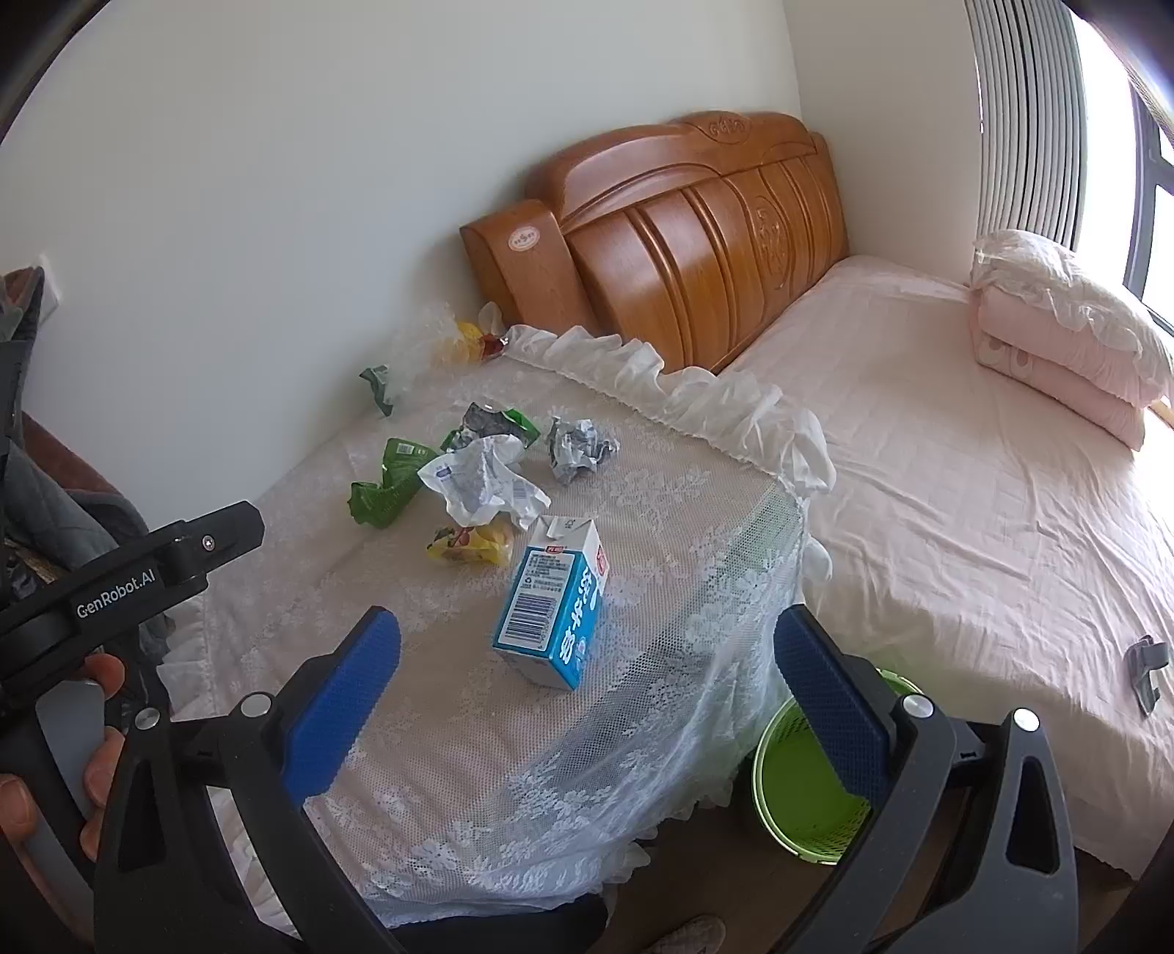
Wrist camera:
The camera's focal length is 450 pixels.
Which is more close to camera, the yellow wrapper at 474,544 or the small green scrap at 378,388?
The yellow wrapper is nearer the lens.
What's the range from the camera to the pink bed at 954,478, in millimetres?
The pink bed at 954,478 sits about 669 millimetres away.
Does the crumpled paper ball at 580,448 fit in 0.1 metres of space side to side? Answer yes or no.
Yes
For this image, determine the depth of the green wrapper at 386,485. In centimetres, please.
Looks like 46.1 centimetres.
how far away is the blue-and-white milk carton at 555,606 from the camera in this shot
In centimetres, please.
The depth is 27.3 centimetres.
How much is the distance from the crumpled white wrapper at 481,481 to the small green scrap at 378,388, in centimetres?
Looks like 34.3 centimetres.
